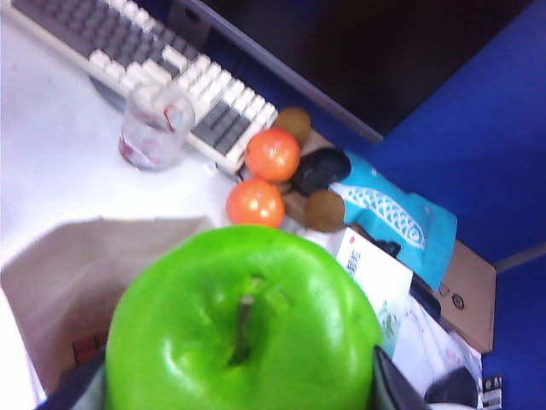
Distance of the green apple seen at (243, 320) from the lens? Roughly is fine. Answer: 9 cm
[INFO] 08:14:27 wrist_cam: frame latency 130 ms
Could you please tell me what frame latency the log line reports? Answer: 130 ms
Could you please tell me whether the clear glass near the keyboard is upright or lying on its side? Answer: The clear glass is standing upright.
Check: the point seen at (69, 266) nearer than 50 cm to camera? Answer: yes
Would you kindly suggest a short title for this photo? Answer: Fruit on a cluttered desk
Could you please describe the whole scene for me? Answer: A shiny green apple fills the lower part of the view, close to the camera. Behind it is a white desk with a keyboard, a clear glass, two orange-red round fruits, some brown round items and a blue packet with a fish drawing. A dark screen and a blue surface are at the top and right.
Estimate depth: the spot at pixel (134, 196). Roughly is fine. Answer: 49 cm
